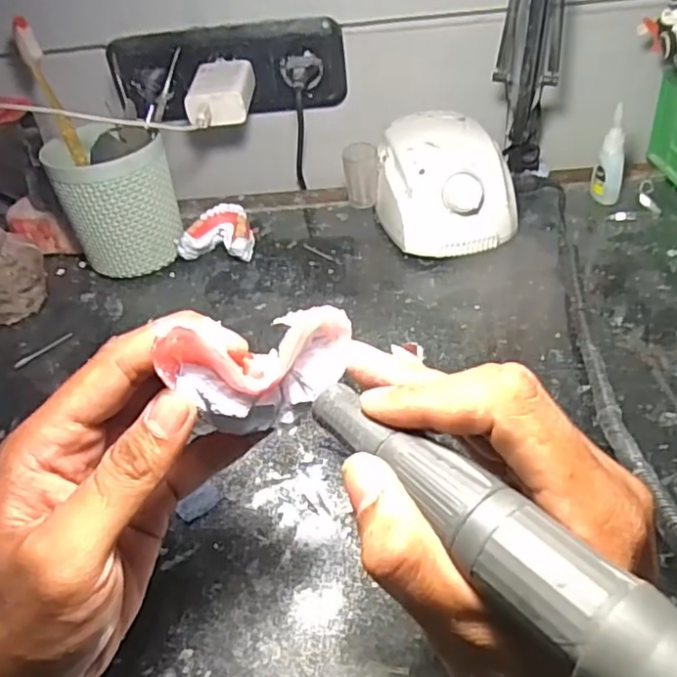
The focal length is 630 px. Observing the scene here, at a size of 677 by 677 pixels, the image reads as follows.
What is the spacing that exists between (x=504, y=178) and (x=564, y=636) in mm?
435

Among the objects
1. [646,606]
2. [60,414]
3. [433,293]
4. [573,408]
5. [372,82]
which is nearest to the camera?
[646,606]

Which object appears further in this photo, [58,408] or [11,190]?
[11,190]

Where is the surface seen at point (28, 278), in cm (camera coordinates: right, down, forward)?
(-25.3, -4.9, 51.2)

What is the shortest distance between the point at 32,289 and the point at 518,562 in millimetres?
479

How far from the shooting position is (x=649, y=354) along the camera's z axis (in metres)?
0.42

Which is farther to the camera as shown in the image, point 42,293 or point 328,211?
point 328,211

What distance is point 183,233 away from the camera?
55.3 cm

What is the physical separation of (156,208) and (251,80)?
16.2 cm

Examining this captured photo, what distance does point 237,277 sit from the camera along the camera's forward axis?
54.9 centimetres

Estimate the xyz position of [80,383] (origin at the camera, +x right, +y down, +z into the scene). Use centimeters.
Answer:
(-8.9, 1.5, 21.8)

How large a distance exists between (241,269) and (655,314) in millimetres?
336

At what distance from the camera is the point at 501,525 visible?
0.16 m

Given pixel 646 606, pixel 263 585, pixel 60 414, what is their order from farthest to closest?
pixel 263 585 → pixel 60 414 → pixel 646 606

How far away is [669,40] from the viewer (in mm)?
498

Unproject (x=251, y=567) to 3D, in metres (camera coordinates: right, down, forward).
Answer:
(-0.045, 0.120, 0.329)

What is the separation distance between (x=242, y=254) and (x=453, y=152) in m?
0.20

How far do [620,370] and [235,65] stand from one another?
429 mm

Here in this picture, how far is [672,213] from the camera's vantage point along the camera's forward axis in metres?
0.56

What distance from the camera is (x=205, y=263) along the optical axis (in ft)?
1.87

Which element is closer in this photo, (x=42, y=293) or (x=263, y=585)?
(x=263, y=585)

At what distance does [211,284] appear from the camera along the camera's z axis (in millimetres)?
545

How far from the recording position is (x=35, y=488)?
0.21 m
